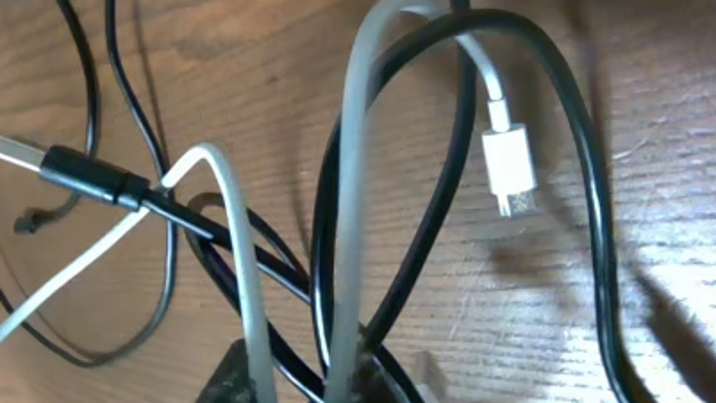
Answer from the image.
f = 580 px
Prompt: need distance the spot at pixel 511,52 to the spot at pixel 216,337
A) 27.7 centimeters B) 12.4 centimeters C) 18.5 centimeters D) 41.3 centimeters
Response: C

Prompt: The spot at pixel 168,402 nearer to the lens than the spot at pixel 325,116?
A) No B) Yes
Response: A

Prompt: 10 centimeters — is the spot at pixel 216,337 closer than that to the camera?
A) Yes B) No
Response: B

Prompt: Tell which is farther away: the spot at pixel 711,209 or the spot at pixel 520,402.
A) the spot at pixel 711,209 B) the spot at pixel 520,402
Response: B

